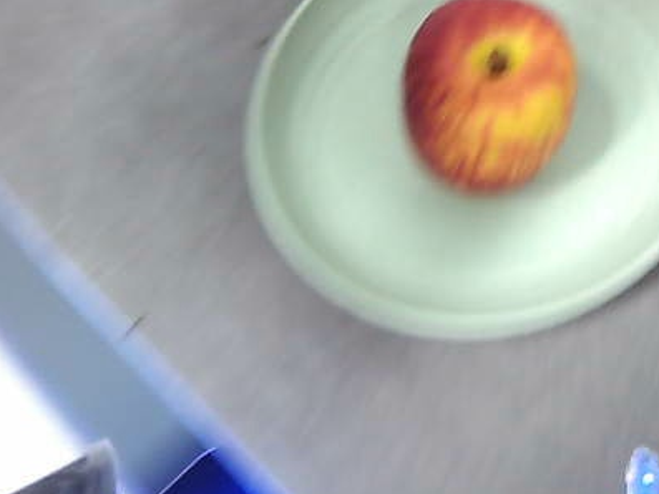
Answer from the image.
Compared to the green plate at (331, 214), does the red apple lie to the left or the right in this wrist-camera image? Answer: Right
As seen in this image, should the gripper go up or down to move away from the red apple? Answer: Down
